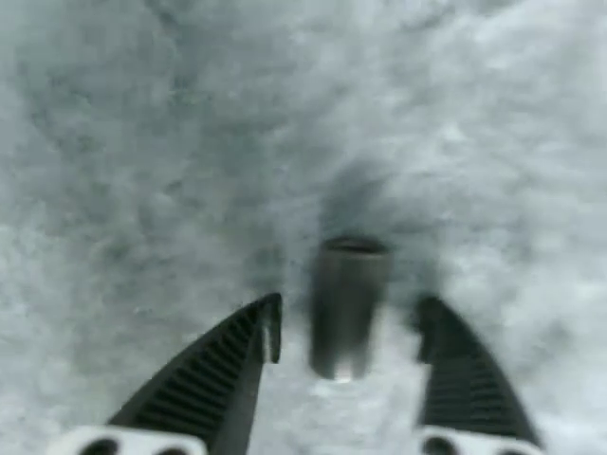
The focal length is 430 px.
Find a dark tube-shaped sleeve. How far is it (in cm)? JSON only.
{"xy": [346, 303], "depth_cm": 11.1}
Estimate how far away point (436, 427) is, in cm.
8.3
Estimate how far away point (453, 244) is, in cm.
11.2
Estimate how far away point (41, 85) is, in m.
0.11
